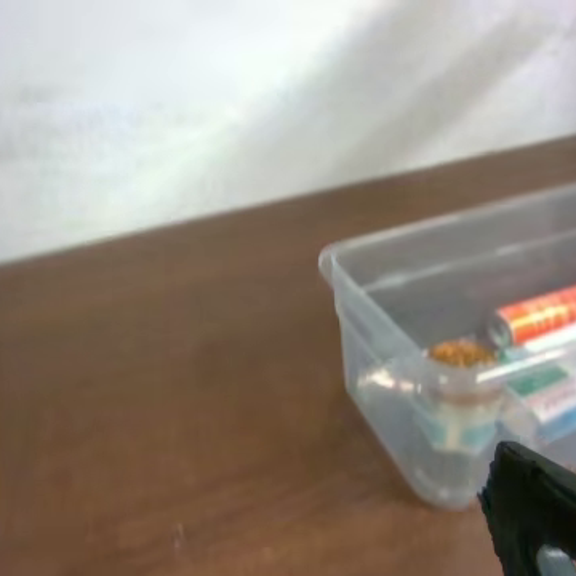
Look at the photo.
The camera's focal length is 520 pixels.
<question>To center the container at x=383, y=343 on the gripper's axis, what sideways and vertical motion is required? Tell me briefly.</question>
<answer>You'd move 67 mm right and 56 mm down.</answer>
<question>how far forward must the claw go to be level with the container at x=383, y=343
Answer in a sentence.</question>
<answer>Moving straight along its axis, the tool tip reaches the level of the container at x=383, y=343 after 135 mm.</answer>
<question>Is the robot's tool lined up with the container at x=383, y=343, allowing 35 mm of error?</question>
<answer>nope</answer>
